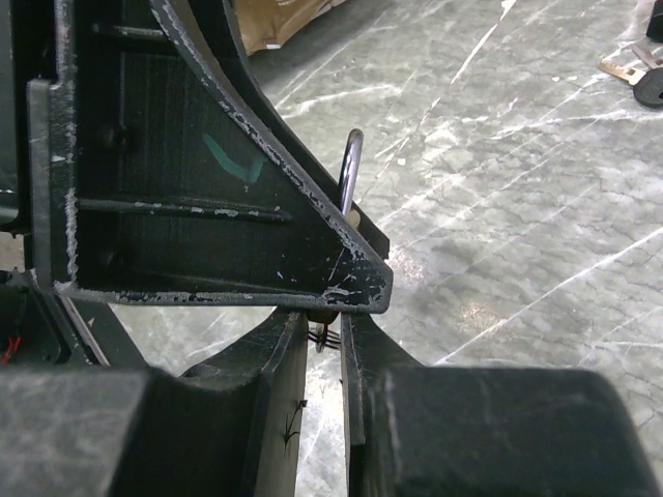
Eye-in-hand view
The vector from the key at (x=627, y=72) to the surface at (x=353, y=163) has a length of 24.8 cm.
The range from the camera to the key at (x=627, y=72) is 26.6 cm.
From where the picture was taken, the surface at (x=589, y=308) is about 22.6 cm away.
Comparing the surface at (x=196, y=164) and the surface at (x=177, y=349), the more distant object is the surface at (x=177, y=349).
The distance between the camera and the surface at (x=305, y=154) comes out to 14.1 cm.
